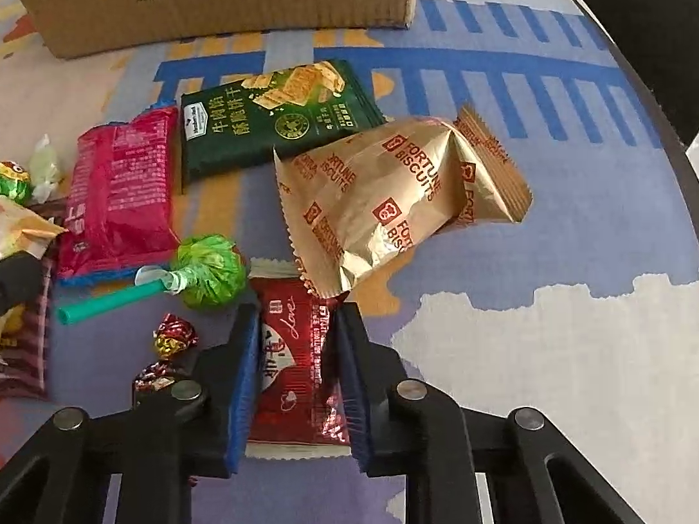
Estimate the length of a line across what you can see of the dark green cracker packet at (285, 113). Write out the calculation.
Real size ≈ 8.2 cm
Endpoints: (182, 139), (366, 93)
Apparent size = sqrt((366 - 182)^2 + (139 - 93)^2) = 190 px
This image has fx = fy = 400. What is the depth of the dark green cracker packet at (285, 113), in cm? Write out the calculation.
Distance from the camera = focal length * real size / apparent size = 400 * 8.2 / 190 = 17.3 cm
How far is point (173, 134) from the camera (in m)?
0.17
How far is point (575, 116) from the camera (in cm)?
15.8
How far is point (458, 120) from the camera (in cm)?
14.2
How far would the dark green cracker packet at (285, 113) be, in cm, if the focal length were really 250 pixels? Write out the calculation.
Distance from the camera = focal length * real size / apparent size = 250 * 8.2 / 190 = 10.8 cm
